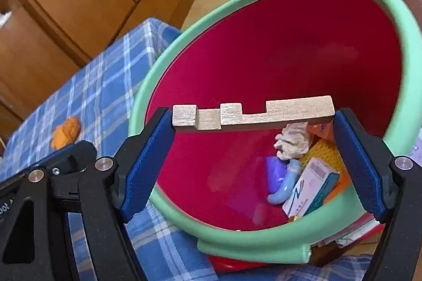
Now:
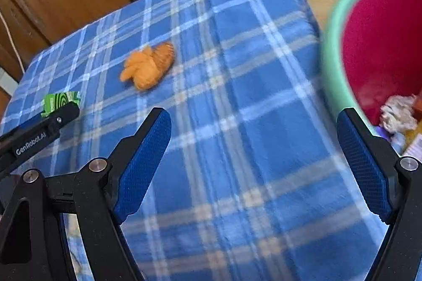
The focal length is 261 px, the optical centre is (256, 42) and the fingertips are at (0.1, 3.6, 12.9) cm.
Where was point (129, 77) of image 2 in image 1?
[54, 147]
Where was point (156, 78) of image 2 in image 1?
[68, 144]
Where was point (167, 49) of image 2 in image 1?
[72, 122]
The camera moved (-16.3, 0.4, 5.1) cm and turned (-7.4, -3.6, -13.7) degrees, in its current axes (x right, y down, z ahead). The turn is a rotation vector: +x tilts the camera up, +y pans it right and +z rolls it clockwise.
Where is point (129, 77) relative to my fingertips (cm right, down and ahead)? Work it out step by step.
In image 1: (54, 147)
Lens distortion: too large to triangulate
Estimated depth ≈ 26.1 cm
Right of the camera ≈ -13.9 cm
Down from the camera ≈ 3.8 cm
Offset = (right, down, depth) - fingertips = (-13.9, 3.8, 26.1) - (0.1, 3.6, 12.9) = (-14.0, 0.2, 13.2) cm
Would closing now pinch that exact spot? no
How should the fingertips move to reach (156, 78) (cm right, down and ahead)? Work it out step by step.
In image 1: (68, 144)
Lens distortion: too large to triangulate
Estimated depth ≈ 24.8 cm
Right of the camera ≈ -10.0 cm
Down from the camera ≈ 3.6 cm
Offset = (right, down, depth) - fingertips = (-10.0, 3.6, 24.8) - (0.1, 3.6, 12.9) = (-10.1, 0.0, 11.9) cm
Would closing now pinch that exact spot? no
